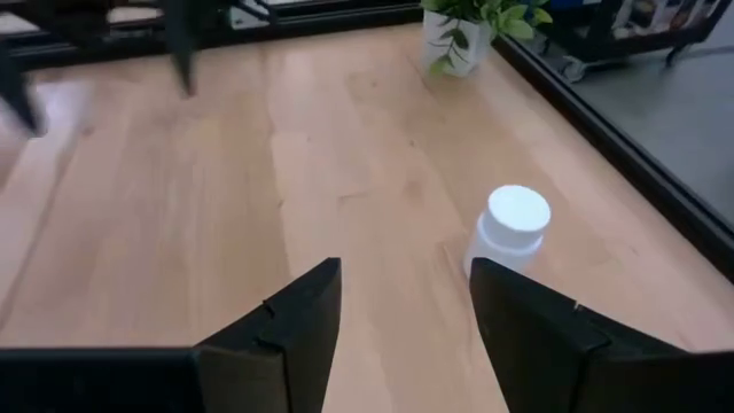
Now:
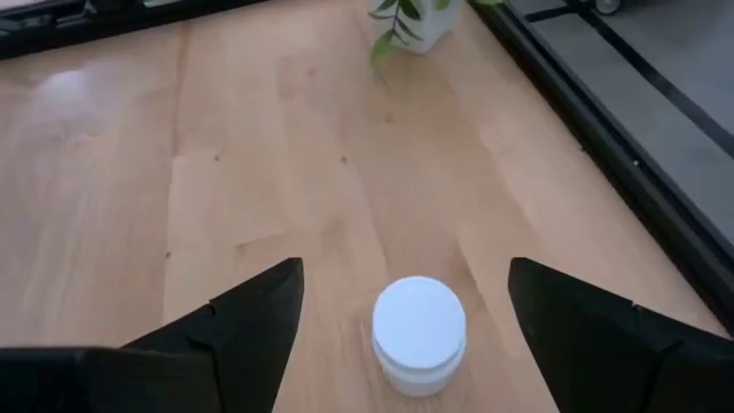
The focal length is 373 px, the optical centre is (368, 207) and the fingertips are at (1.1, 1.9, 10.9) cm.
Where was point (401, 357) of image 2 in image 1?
[510, 222]
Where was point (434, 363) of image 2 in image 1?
[532, 226]
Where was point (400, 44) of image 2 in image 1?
[449, 67]
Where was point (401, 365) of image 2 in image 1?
[509, 228]
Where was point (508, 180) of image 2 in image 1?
[540, 162]
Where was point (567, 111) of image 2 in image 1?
[578, 119]
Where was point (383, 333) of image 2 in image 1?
[497, 211]
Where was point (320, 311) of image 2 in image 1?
[412, 240]
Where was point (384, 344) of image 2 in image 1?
[498, 215]
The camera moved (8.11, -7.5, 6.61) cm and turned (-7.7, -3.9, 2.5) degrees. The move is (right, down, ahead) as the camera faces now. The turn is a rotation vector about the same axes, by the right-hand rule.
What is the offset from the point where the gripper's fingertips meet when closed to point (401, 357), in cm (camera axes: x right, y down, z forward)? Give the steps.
In image 1: (510, 222)
Lens distortion: small
Corrected for the turn = (510, 222) rotated by (7.7, 3.9, -2.5) degrees = (540, 164)
Parallax in y = 164 − 357 = -193 px
Pixels from centre = 164 − 207 = -43 px
Depth = (focal length × move down − pixels from centre × move ahead) / parallax = (373 × (-7.5) − (-43) × 6.61) / (-193) = (-2797.5 − (-284.23)) / (-193) = -2513.27 / (-193) = 13.0 cm
Right of the camera = (x − centre x) × depth / focal length = (401 − 368) × 13.0 / 373 = 1.2 cm
Down from the camera = (y − centre y) × depth / focal length = (357 − 207) × 13.0 / 373 = 5.2 cm
Offset = (right, down, depth) − fingertips = (1.2, 5.2, 13.0) − (1.1, 1.9, 10.9) = (0.1, 3.3, 2.1) cm
Would closing now pinch that exact spot? no
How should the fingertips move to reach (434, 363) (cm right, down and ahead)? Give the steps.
In image 1: (532, 226)
Lens distortion: small
Corrected for the turn = (532, 226) rotated by (7.7, 3.9, -2.5) degrees = (564, 168)
Parallax in y = 168 − 363 = -195 px
Pixels from centre = 168 − 207 = -39 px
Depth = (focal length × move down − pixels from centre × move ahead) / parallax = (373 × (-7.5) − (-39) × 6.61) / (-195) = (-2797.5 − (-257.79)) / (-195) = -2539.71 / (-195) = 13.0 cm
Right of the camera = (x − centre x) × depth / focal length = (434 − 368) × 13.0 / 373 = 2.3 cm
Down from the camera = (y − centre y) × depth / focal length = (363 − 207) × 13.0 / 373 = 5.4 cm
Offset = (right, down, depth) − fingertips = (2.3, 5.4, 13.0) − (1.1, 1.9, 10.9) = (1.2, 3.5, 2.1) cm
Would closing now pinch that exact spot? no
